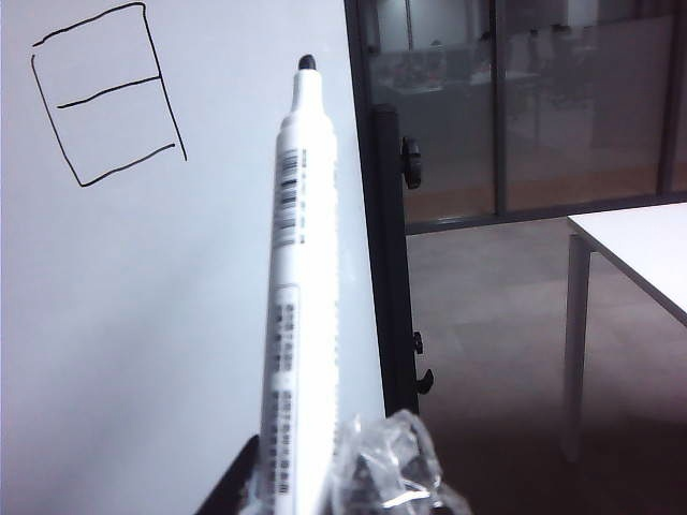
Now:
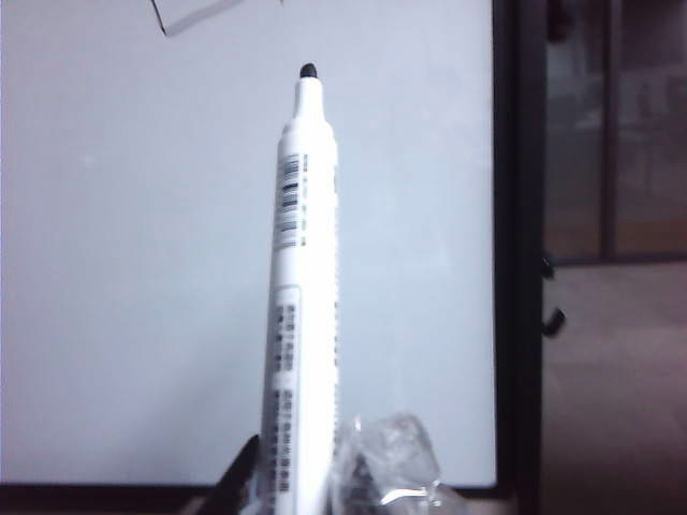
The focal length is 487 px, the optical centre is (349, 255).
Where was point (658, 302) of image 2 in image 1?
[542, 256]
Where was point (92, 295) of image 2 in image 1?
[39, 396]
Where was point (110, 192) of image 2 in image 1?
[46, 314]
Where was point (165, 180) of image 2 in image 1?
[97, 302]
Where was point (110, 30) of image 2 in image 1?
[32, 185]
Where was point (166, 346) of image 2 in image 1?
[112, 429]
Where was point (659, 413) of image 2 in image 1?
[539, 362]
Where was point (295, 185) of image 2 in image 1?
moved
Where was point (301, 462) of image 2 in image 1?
moved
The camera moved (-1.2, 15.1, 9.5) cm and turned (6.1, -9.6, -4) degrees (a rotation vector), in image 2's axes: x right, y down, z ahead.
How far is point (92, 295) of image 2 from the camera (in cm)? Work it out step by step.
Match in image 1: (39, 396)
Lens distortion: small
With the camera's turn undone = (39, 396) rotated by (-6.1, 9.6, 4) degrees = (126, 421)
Shift in y = 421 − 295 = 126 px
Pixels from centre = 421 − 255 = 166 px
Depth = (focal length × move down − pixels from centre × move ahead) ÷ shift = (487 × 15.1 − 166 × 9.5) ÷ 126 = (7353.7 − 1577) ÷ 126 = 5776.7 ÷ 126 = 45.8 cm
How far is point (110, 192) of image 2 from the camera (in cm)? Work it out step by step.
Match in image 1: (46, 314)
Lens distortion: small
With the camera's turn undone = (46, 314) rotated by (-6.1, 9.6, 4) degrees = (141, 343)
Shift in y = 343 − 192 = 151 px
Pixels from centre = 343 − 255 = 88 px
Depth = (focal length × move down − pixels from centre × move ahead) ÷ shift = (487 × 15.1 − 88 × 9.5) ÷ 151 = (7353.7 − 836) ÷ 151 = 6517.7 ÷ 151 = 43.2 cm
